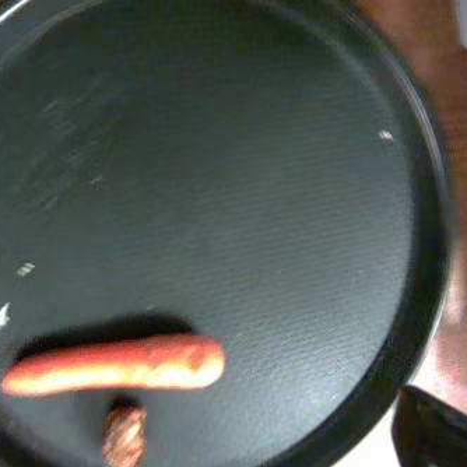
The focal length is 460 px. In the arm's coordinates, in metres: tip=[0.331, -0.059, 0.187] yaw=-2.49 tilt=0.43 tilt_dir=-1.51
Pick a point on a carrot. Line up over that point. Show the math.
Carrot: at (161, 362)
Spot straight below the gripper: (113, 276)
Offset right in the image ≈ 0.026 m
Offset up in the image ≈ -0.049 m
Image right, in the arm's axes = (cos(yaw), sin(yaw)) = (cos(-2.49), sin(-2.49)) = (-0.795, -0.606)
Image up, in the arm's axes = (-sin(yaw), cos(yaw)) = (0.606, -0.795)
Move = offset right * image right + offset up * image up = 0.026 * (-0.795, -0.606) + (-0.049) * (0.606, -0.795) = (-0.050, 0.023) m
New position = tip + move = (0.331, -0.059) + (-0.050, 0.023) = (0.281, -0.036) m
Distance to move = sqrt((-0.050)^2 + 0.023^2) = 0.055 m
Lined up before the move (within 0.02 m)? 0.055 >= 0.02, so no
